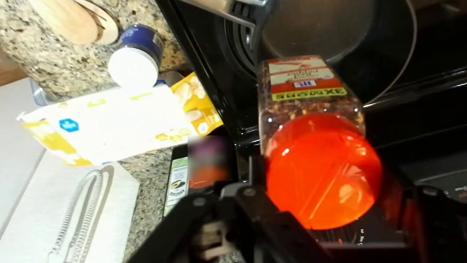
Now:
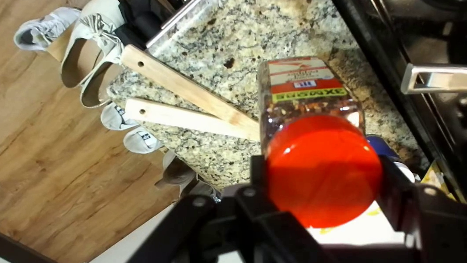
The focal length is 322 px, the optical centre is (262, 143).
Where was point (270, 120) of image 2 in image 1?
moved
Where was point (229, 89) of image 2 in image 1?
out of view
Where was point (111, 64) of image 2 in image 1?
out of view
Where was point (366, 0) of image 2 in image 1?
out of view
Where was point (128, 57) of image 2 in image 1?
out of view
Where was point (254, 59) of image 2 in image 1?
out of view
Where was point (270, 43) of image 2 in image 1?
out of view
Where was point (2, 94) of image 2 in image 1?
out of view
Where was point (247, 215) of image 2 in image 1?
on the gripper
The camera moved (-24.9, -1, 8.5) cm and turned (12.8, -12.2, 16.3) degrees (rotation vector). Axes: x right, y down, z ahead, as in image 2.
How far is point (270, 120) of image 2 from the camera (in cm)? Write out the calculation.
Same point in image 1: it moved, so can't triangulate
Depth by eye ≈ 17.5 cm
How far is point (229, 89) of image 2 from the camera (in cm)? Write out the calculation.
Same point in image 1: out of view, so can't triangulate
Depth by eye ≈ 40.6 cm
